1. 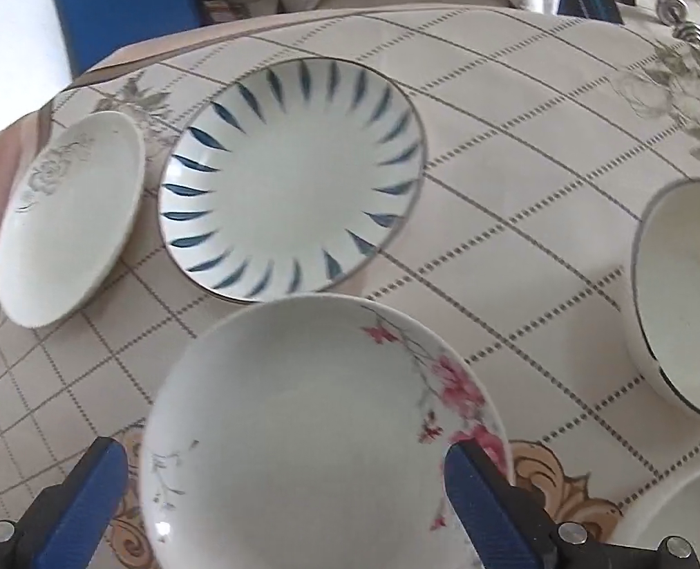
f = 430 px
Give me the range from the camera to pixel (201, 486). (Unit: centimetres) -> 19.5 cm
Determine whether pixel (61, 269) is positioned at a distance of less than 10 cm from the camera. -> no
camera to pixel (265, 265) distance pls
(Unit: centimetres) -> 25.4 cm
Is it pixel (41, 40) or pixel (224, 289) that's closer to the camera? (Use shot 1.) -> pixel (224, 289)
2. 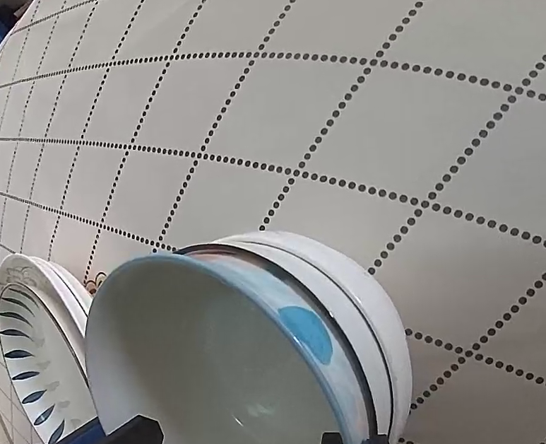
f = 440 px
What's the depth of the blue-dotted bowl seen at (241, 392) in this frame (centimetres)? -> 17.8 cm
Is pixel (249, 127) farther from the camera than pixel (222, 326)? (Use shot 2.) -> yes
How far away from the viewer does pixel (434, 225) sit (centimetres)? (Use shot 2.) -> 17.0 cm
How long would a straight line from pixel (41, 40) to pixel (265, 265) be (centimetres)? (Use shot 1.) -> 86.8 cm
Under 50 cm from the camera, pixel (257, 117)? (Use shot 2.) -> yes
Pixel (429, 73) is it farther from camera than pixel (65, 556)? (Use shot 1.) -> yes
